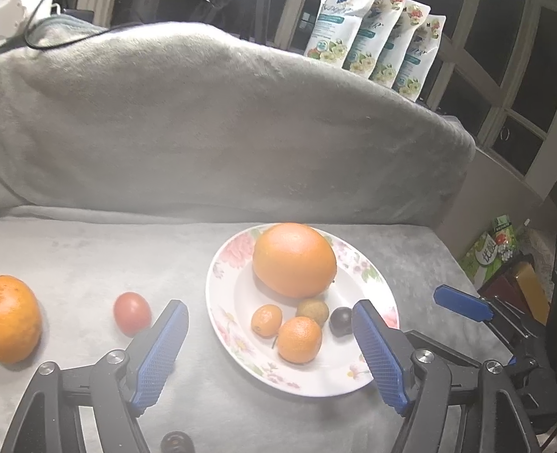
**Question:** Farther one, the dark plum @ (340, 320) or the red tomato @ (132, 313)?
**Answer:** The dark plum

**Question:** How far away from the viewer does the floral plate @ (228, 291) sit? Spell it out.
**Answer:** Twenty-one centimetres

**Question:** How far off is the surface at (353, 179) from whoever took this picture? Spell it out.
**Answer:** Thirty-three centimetres

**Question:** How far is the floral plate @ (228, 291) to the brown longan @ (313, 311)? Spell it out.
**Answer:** Seven centimetres

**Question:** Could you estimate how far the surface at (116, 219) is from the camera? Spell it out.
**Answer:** Twenty-six centimetres

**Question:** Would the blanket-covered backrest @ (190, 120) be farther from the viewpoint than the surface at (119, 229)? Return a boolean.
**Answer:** False

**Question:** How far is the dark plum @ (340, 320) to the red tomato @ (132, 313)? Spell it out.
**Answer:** Seventeen centimetres

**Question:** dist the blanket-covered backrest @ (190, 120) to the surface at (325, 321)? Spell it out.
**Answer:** Twenty-one centimetres

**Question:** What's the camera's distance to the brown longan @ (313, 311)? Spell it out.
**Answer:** Twenty-one centimetres

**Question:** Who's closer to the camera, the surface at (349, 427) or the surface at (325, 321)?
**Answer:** The surface at (349, 427)

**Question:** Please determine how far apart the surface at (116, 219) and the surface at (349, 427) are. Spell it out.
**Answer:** Thirty-one centimetres

